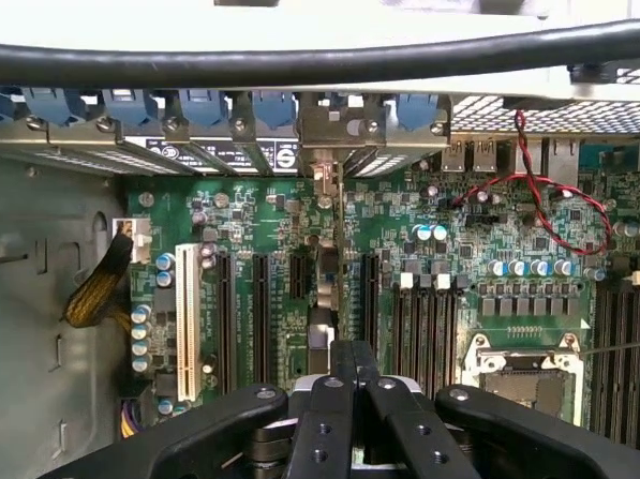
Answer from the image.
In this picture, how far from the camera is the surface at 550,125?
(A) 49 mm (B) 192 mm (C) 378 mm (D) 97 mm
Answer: (B) 192 mm
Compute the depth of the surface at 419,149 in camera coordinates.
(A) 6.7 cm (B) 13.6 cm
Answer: (B) 13.6 cm
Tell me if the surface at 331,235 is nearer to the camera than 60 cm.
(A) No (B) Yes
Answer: (B) Yes
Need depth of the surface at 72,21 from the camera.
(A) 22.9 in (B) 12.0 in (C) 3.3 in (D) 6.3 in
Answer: (C) 3.3 in
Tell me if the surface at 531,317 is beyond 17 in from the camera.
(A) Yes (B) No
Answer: (B) No
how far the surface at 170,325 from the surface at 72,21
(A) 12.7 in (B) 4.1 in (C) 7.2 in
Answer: (C) 7.2 in
